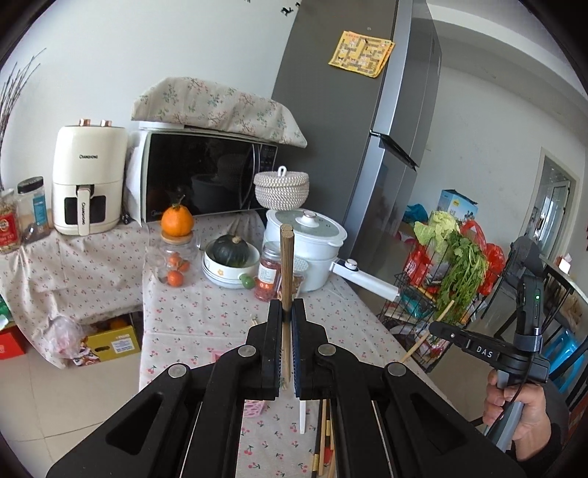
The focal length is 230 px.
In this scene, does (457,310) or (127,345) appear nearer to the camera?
(457,310)

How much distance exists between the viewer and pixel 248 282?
517mm

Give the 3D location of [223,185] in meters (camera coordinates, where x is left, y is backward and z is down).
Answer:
(0.201, -0.672, -0.197)

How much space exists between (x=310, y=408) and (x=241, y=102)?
0.741 m

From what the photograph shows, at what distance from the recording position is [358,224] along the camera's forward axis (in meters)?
0.800

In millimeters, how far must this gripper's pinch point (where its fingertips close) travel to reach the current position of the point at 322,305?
503

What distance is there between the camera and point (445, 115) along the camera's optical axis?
2073mm

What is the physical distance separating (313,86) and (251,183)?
0.522 metres

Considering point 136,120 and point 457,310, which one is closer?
point 136,120

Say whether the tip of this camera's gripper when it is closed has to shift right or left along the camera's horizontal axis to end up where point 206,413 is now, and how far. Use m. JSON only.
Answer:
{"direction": "left", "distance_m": 0.020}

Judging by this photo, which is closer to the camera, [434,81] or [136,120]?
[136,120]

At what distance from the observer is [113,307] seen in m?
0.505

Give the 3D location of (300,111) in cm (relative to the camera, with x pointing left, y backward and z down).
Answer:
(-5.6, -85.0, -59.5)

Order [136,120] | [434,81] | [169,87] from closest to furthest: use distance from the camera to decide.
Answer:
[136,120] → [169,87] → [434,81]

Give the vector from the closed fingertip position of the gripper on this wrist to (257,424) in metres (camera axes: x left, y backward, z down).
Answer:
(0.047, -0.149, 0.248)

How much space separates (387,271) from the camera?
169.7 centimetres

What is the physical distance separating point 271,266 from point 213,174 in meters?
0.334

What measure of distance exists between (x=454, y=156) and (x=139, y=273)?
3.332m

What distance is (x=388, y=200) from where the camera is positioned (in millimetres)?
965

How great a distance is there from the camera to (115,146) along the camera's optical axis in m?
0.412

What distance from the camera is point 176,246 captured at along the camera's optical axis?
49.0cm

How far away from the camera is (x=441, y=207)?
3.767 ft

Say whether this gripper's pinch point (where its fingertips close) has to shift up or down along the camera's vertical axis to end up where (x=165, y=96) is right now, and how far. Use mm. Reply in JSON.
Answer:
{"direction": "up", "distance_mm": 374}

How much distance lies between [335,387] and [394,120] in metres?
0.834

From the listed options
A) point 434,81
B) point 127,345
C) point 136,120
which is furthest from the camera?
point 434,81

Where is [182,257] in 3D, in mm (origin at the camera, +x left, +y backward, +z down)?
(294, -585, 26)

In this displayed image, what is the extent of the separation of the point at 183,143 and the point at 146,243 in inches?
12.06
